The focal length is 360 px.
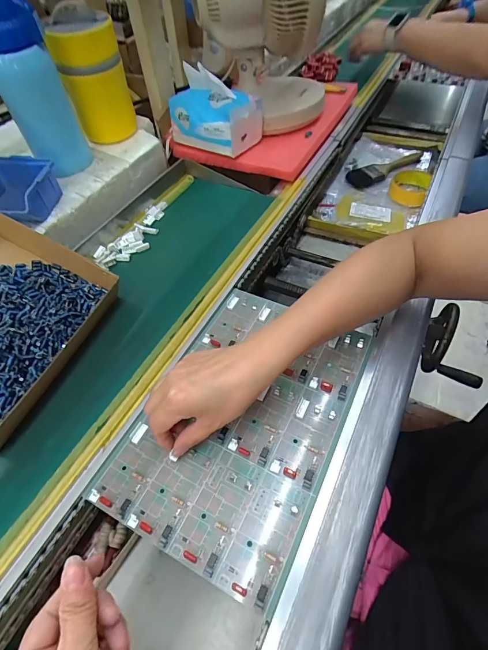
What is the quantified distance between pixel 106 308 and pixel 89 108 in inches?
13.33

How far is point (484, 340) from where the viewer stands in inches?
26.28

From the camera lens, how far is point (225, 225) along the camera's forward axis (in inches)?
21.39

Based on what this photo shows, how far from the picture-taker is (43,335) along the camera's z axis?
0.383 meters

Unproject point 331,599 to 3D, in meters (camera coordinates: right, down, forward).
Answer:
(0.064, 0.201, 0.264)

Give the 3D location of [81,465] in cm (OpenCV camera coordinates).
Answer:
(-15.0, 13.0, 33.3)

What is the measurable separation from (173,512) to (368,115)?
858 millimetres

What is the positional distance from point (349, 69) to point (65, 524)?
1.020 m

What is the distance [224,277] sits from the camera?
476mm

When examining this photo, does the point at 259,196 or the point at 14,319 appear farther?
the point at 259,196

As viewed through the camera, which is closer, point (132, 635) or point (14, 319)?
point (132, 635)

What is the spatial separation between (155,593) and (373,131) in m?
0.929

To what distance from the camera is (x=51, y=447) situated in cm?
35.5

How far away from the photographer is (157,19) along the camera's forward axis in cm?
59.1

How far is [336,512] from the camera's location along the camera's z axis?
0.980 ft

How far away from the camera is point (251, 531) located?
30.4 centimetres

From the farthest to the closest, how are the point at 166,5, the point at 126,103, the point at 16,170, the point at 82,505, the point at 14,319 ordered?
the point at 166,5, the point at 126,103, the point at 16,170, the point at 14,319, the point at 82,505

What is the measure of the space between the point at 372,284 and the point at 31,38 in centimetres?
48.8

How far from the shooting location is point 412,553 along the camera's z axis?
0.327 m

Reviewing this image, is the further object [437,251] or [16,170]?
[16,170]

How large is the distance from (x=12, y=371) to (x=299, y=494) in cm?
30.4

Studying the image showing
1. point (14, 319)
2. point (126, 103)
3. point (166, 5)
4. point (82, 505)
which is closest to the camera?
point (82, 505)

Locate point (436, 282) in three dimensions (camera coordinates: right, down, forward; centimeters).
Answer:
(18.6, -4.2, 34.9)
